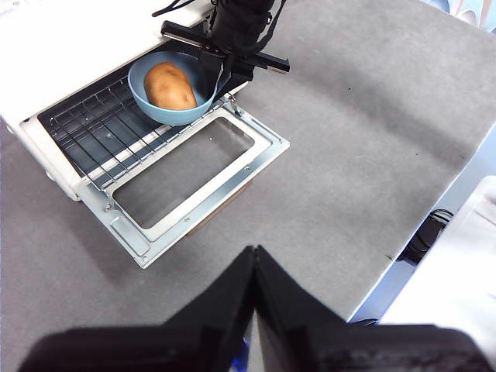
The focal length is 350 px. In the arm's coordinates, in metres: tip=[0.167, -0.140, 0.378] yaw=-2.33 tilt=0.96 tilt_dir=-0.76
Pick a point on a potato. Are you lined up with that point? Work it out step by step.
Potato: pixel (171, 86)
Spot straight below the gripper: below the image
Offset right in the image ≈ -0.117 m
Offset up in the image ≈ 0.357 m
Image right, in the arm's axes = (cos(yaw), sin(yaw)) = (cos(-2.33), sin(-2.33)) = (-0.688, -0.725)
Image up, in the arm's axes = (-sin(yaw), cos(yaw)) = (0.725, -0.688)
Move = offset right × image right + offset up × image up = -0.117 × (-0.688, -0.725) + 0.357 × (0.725, -0.688) = (0.339, -0.161) m
New position = tip + move = (0.167, -0.140) + (0.339, -0.161) = (0.506, -0.301) m
Length of the move = √(0.339² + (-0.161)²) = 0.375 m
Lined up (within 0.02 m)? 0.375 ≥ 0.02, so no
